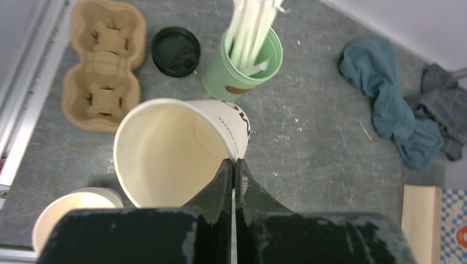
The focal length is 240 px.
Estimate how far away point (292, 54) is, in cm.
59.8
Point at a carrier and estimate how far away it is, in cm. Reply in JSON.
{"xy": [102, 60], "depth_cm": 36.8}
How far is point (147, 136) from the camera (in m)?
0.168
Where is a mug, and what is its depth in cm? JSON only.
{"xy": [219, 72], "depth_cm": 41.3}
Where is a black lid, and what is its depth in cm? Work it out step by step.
Pixel: (177, 51)
Edge pixels: (175, 26), (175, 77)
Size in pixels = 77 - 26 = 51 px
Physical size ≈ 9.5 cm
Distance = focal length * physical size / size in pixels = 240 * 9.5 / 51 = 44.7 cm
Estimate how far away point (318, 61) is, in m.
0.626
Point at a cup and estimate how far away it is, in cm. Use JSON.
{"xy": [165, 148], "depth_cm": 18.5}
